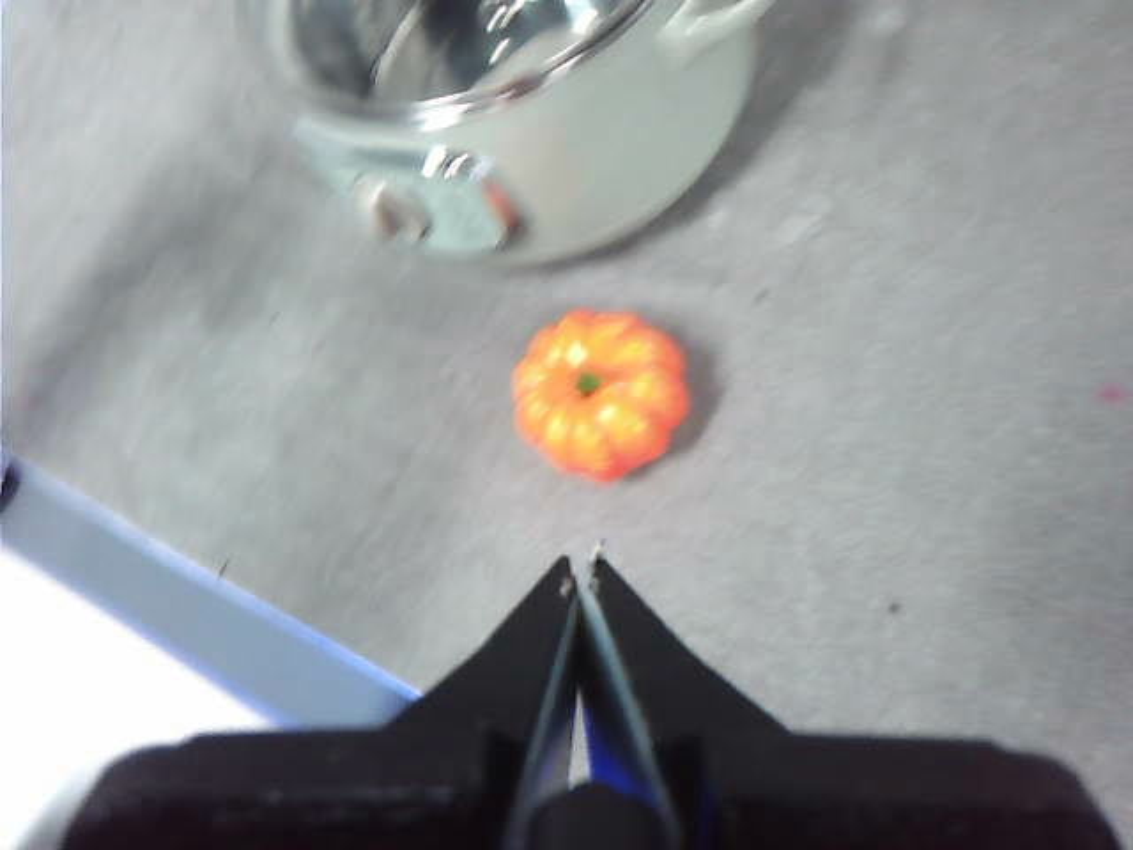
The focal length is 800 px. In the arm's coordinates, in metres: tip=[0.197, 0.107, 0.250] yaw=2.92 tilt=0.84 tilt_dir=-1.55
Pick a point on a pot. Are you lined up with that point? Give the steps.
Pot: pixel (524, 131)
Going straight down, the gripper lands at: (715, 712)
Error right in the picture: about -0.054 m
Error up in the picture: about 0.217 m
Picture right, in the arm's axes = (cos(yaw), sin(yaw)) = (cos(2.92), sin(2.92)) = (-0.976, 0.220)
Picture up, in the arm's axes = (-sin(yaw), cos(yaw)) = (-0.220, -0.976)
Move = error right * picture right + error up * picture up = -0.054 * (-0.976, 0.220) + 0.217 * (-0.220, -0.976) = (0.005, -0.224) m
New position = tip + move = (0.197, 0.107) + (0.005, -0.224) = (0.202, -0.117) m
Length of the move = sqrt(0.005^2 + (-0.224)^2) = 0.224 m
Lined up (within 0.02 m)? 0.224 >= 0.02, so no
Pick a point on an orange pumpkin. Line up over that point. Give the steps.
Orange pumpkin: pixel (599, 394)
Going straight down, the gripper lands at: (715, 712)
Error right in the picture: about -0.039 m
Error up in the picture: about 0.132 m
Picture right, in the arm's axes = (cos(yaw), sin(yaw)) = (cos(2.92), sin(2.92)) = (-0.976, 0.220)
Picture up, in the arm's axes = (-sin(yaw), cos(yaw)) = (-0.220, -0.976)
Move = error right * picture right + error up * picture up = -0.039 * (-0.976, 0.220) + 0.132 * (-0.220, -0.976) = (0.009, -0.137) m
New position = tip + move = (0.197, 0.107) + (0.009, -0.137) = (0.206, -0.030) m
Length of the move = sqrt(0.009^2 + (-0.137)^2) = 0.137 m
Already lined up (within 0.02 m)? 0.137 >= 0.02, so no
